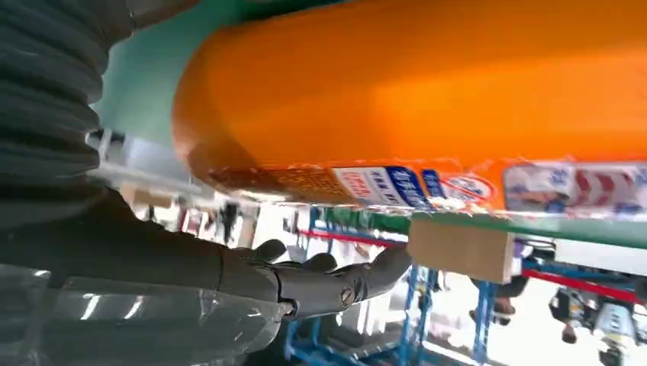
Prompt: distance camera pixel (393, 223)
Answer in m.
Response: 2.940 m.

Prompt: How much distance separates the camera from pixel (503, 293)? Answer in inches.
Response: Somewhere near 104.9 in.

